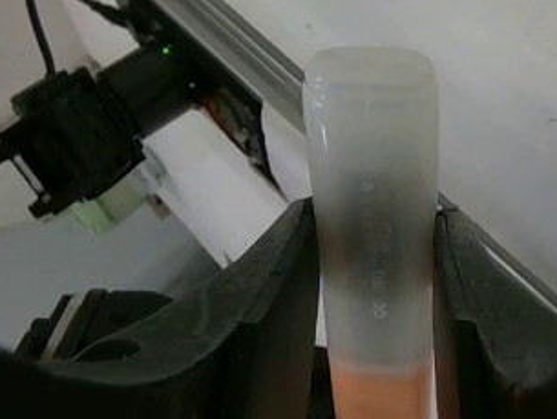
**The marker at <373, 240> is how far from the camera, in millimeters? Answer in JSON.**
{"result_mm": 140}

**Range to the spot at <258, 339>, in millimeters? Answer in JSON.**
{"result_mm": 87}

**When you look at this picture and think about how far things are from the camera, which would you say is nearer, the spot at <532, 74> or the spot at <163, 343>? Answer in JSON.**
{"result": "spot at <163, 343>"}

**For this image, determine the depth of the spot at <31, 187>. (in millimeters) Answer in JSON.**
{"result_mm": 519}

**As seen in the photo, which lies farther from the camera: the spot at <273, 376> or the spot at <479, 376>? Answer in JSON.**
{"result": "spot at <273, 376>"}

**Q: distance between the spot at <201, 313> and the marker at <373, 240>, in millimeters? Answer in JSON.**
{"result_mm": 55}

